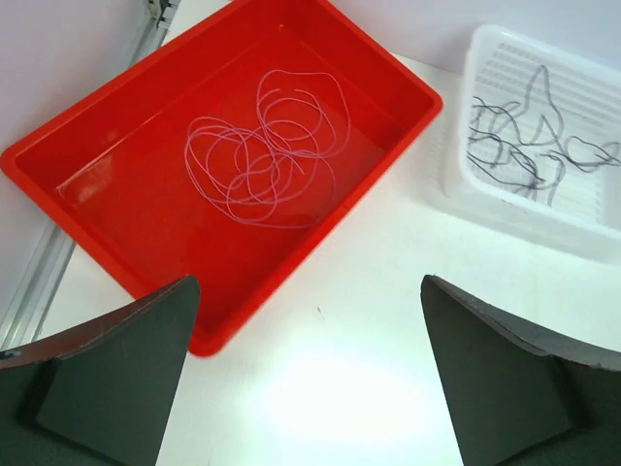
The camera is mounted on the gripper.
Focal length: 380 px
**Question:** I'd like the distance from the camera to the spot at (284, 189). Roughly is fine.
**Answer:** ~20 inches

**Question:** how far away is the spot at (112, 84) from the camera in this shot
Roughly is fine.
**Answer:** ~17 inches

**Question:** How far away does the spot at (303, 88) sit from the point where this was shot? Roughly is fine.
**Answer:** ~22 inches

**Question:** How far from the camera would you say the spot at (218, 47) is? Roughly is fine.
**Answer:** ~20 inches

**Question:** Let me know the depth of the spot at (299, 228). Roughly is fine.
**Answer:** ~19 inches

